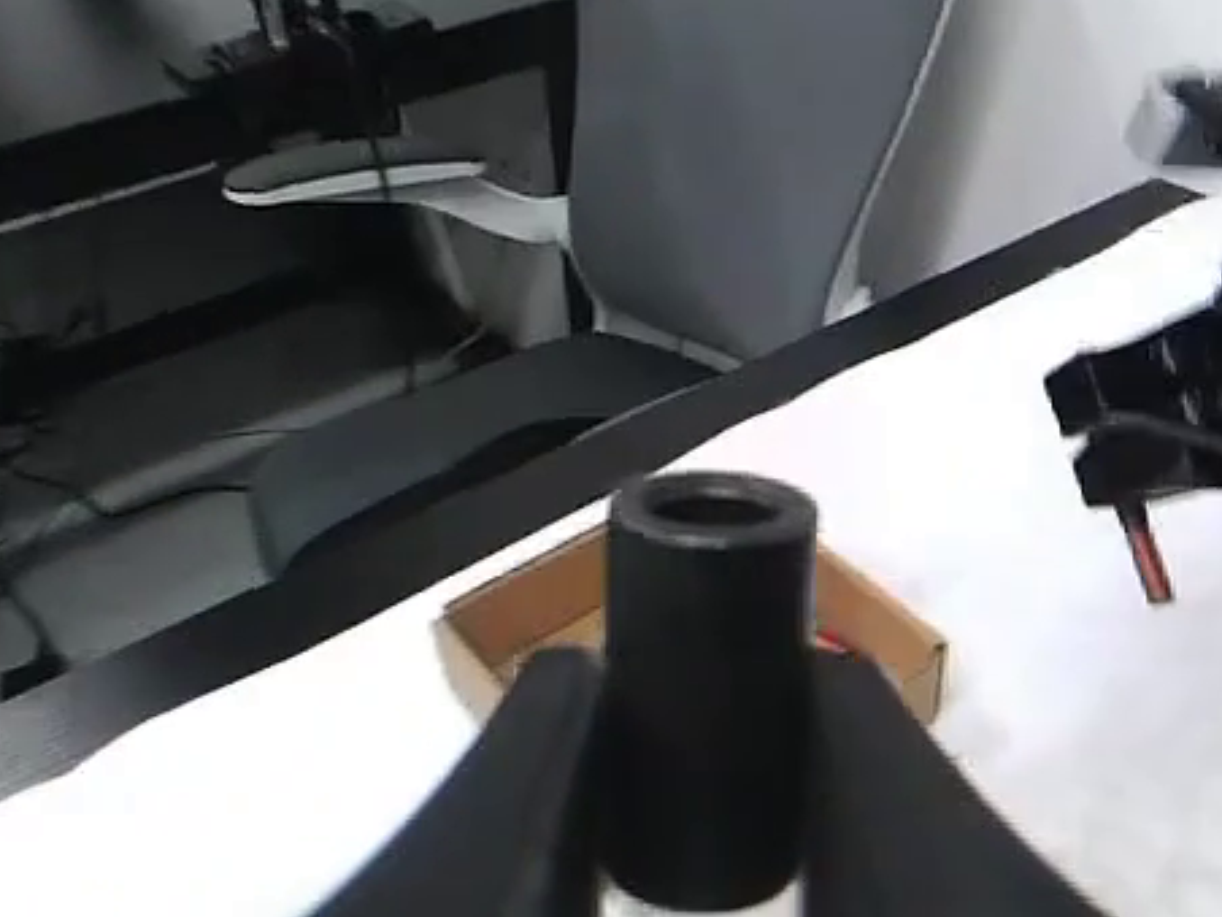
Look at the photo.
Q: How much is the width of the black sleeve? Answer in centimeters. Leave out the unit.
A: 2
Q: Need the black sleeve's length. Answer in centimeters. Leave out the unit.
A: 4
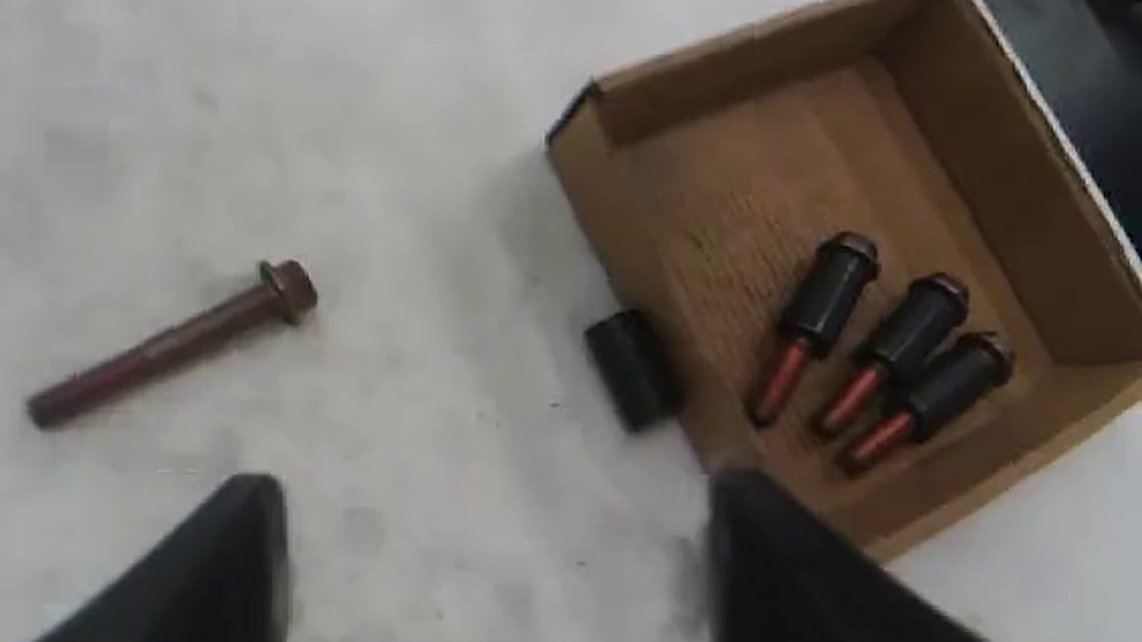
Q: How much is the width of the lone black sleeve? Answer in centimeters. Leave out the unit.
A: 2
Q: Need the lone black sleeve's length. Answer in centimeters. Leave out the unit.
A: 3
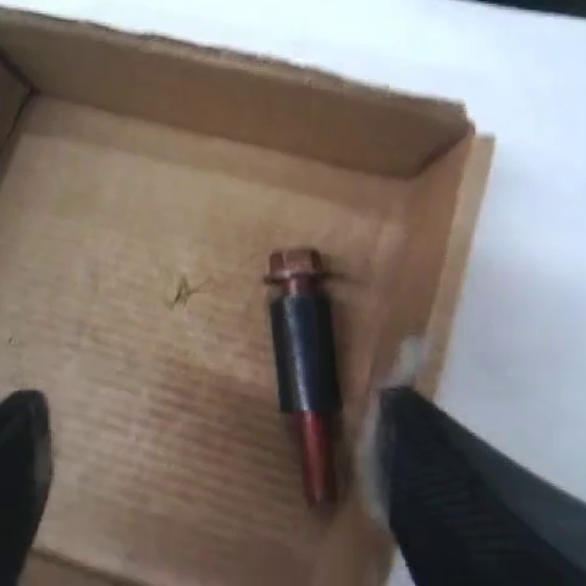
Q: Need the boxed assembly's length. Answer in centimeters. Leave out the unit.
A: 7
